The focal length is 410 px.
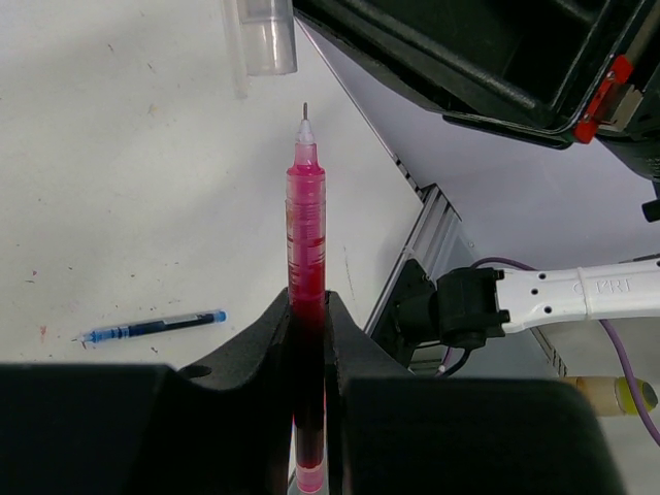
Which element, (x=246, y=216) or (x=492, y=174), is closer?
(x=246, y=216)

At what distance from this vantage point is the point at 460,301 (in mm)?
448

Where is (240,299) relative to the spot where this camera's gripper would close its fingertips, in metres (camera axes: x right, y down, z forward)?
(-0.080, 0.031, 0.248)

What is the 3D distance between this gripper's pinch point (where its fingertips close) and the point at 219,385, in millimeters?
86

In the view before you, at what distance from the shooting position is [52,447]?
1.19 inches

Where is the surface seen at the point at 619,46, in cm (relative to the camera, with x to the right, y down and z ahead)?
(6.5, -4.5, 8.9)

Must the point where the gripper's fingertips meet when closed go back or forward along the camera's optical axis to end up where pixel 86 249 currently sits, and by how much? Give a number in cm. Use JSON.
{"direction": "forward", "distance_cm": 16.4}

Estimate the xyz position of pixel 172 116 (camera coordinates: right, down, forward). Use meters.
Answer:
(-0.155, -0.133, 0.399)

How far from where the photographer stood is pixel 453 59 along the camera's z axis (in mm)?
88

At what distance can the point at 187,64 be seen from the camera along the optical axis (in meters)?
0.427

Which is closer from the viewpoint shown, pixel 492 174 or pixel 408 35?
pixel 408 35

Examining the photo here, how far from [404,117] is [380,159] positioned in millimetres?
96

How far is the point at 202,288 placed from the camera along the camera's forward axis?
0.373 meters

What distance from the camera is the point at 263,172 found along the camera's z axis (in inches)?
18.14

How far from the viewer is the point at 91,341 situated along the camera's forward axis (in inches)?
11.78

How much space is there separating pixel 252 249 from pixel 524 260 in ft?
1.822

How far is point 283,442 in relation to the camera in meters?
0.101

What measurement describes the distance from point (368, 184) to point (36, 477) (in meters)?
0.585

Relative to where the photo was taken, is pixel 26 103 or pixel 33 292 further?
pixel 26 103

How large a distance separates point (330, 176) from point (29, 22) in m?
0.339

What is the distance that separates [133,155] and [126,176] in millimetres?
23

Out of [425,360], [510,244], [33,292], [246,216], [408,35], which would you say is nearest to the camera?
[408,35]

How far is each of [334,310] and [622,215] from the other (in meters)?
0.680

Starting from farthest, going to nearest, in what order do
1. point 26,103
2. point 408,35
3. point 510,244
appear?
point 510,244
point 26,103
point 408,35

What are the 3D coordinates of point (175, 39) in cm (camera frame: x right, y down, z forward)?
(-16.3, -22.4, 42.6)

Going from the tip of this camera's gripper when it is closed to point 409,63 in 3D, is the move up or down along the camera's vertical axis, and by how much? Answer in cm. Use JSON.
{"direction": "up", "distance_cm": 6.0}

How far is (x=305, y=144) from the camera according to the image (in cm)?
9.3
